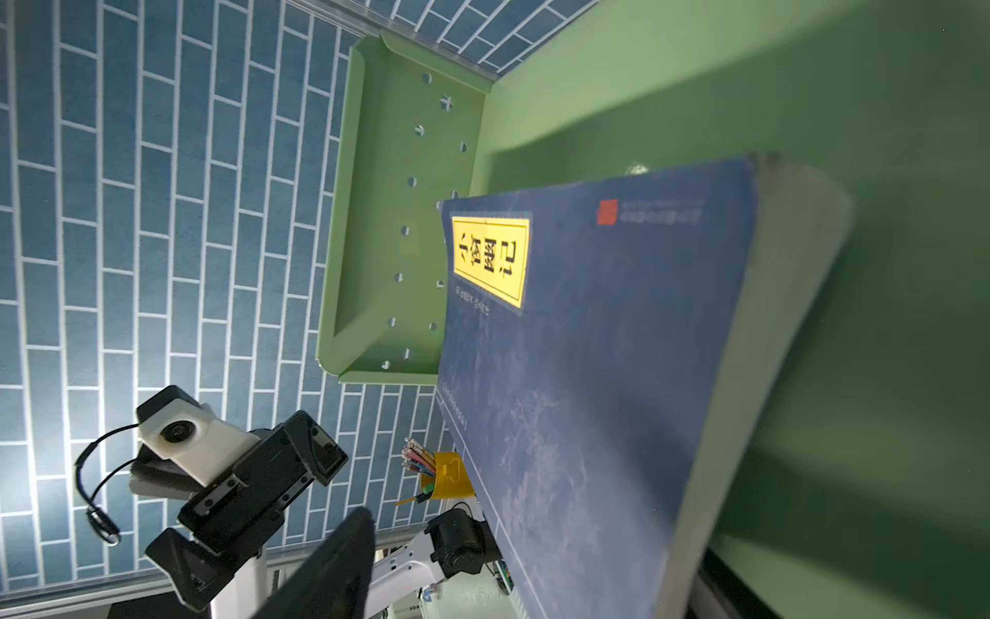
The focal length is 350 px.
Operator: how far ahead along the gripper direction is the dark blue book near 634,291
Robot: 0.014 meters
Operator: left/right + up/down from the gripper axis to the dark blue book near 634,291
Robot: 0.032 meters to the right / 0.057 meters up
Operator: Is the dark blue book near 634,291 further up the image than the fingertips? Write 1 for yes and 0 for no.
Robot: 1
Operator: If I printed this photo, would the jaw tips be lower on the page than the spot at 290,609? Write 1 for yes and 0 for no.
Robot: 0
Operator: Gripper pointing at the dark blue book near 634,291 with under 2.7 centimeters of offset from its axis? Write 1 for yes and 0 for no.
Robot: 0
